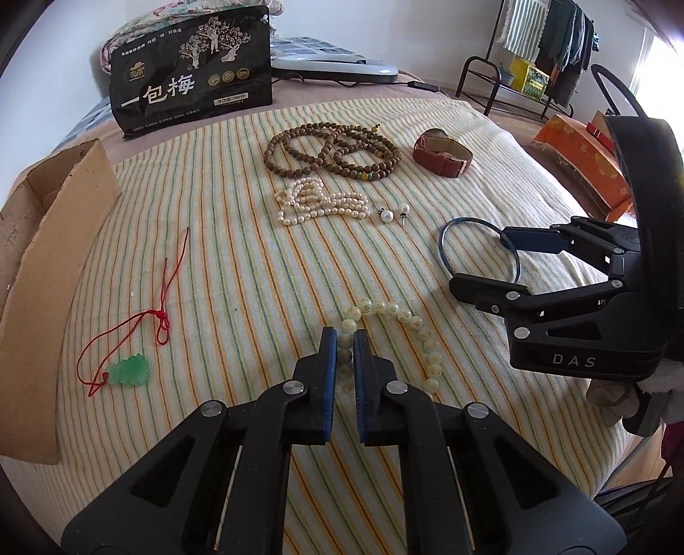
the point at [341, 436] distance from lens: 10.2 cm
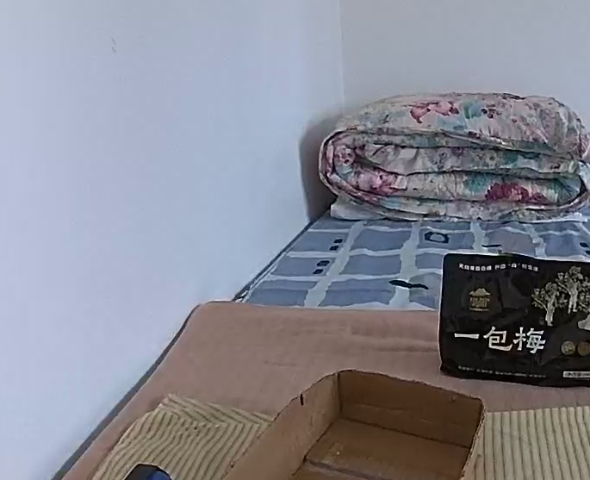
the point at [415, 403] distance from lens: 50.1 cm
